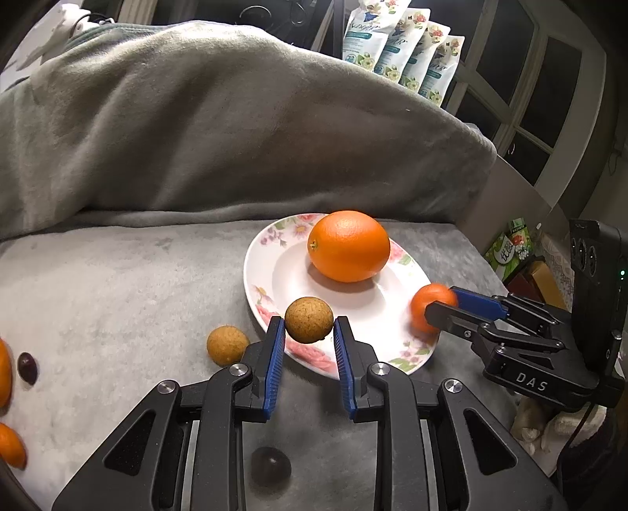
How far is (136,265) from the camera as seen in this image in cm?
17.8

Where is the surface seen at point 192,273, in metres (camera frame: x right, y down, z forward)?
(-0.102, 0.011, 0.194)

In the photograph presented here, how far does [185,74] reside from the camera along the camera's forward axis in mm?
138

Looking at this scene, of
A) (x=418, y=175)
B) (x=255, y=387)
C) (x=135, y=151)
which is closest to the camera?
(x=255, y=387)

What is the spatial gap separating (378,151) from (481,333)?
0.775ft

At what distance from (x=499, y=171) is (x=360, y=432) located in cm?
56.2

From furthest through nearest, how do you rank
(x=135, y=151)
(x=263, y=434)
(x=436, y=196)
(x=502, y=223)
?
(x=502, y=223) > (x=436, y=196) > (x=135, y=151) > (x=263, y=434)

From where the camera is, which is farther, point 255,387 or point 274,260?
point 274,260

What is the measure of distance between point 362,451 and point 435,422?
0.316 ft

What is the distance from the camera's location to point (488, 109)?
1045mm

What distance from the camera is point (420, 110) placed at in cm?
23.9

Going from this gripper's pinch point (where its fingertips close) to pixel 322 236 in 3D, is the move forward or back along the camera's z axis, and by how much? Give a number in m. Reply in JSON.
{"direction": "forward", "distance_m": 0.066}

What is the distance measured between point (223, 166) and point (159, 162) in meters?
0.069

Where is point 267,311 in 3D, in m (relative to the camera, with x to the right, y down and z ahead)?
(-0.029, 0.034, 0.162)

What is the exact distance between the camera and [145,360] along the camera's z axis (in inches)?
5.11

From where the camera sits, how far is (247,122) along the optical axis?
0.192m

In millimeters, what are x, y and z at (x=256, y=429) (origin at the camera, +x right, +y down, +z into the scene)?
(-33, 106, 124)

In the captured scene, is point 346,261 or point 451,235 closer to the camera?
point 346,261

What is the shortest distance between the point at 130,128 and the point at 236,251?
0.525 feet

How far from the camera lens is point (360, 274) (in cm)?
20.7

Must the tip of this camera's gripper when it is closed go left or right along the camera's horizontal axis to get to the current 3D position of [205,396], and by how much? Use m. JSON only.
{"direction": "left", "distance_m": 0.033}

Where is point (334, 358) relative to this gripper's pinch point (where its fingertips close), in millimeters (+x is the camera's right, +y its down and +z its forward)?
(17, 31, 24)

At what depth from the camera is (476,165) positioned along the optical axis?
0.335m

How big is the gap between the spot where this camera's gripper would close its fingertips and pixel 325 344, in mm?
52

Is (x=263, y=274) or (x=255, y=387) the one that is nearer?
(x=255, y=387)

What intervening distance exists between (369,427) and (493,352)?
9.9 cm

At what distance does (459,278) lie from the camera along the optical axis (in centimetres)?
30.0
